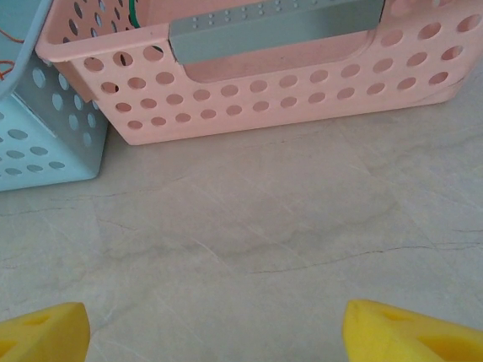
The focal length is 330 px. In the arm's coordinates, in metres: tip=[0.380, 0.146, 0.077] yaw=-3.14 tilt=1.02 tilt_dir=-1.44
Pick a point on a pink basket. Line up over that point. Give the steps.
Pink basket: pixel (414, 61)
Where the gripper would land: (243, 345)
Error right in the picture ≈ 0.091 m
Error up in the picture ≈ 0.113 m
Picture right, in the arm's axes = (cos(yaw), sin(yaw)) = (cos(-3.14), sin(-3.14)) = (-1.000, -0.002)
Picture up, in the arm's axes = (-sin(yaw), cos(yaw)) = (0.002, -1.000)
Move = error right × picture right + error up × picture up = 0.091 × (-1.000, -0.002) + 0.113 × (0.002, -1.000) = (-0.091, -0.113) m
Goal = tip + move = (0.380, 0.146) + (-0.091, -0.113) = (0.289, 0.033) m
Length of the move = √((-0.091)² + (-0.113)²) = 0.145 m
Lined up already (within 0.02 m)? 0.145 ≥ 0.02, so no
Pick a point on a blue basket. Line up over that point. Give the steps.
Blue basket: pixel (23, 132)
Where the gripper would land: (243, 345)
Error right in the picture ≈ -0.096 m
Error up in the picture ≈ 0.091 m
Picture right, in the arm's axes = (cos(yaw), sin(yaw)) = (cos(-3.14), sin(-3.14)) = (-1.000, -0.002)
Picture up, in the arm's axes = (-sin(yaw), cos(yaw)) = (0.002, -1.000)
Move = error right × picture right + error up × picture up = -0.096 × (-1.000, -0.002) + 0.091 × (0.002, -1.000) = (0.096, -0.091) m
Goal = tip + move = (0.380, 0.146) + (0.096, -0.091) = (0.476, 0.055) m
Length of the move = √(0.096² + (-0.091)²) = 0.132 m
Lined up already (within 0.02 m)? 0.132 ≥ 0.02, so no
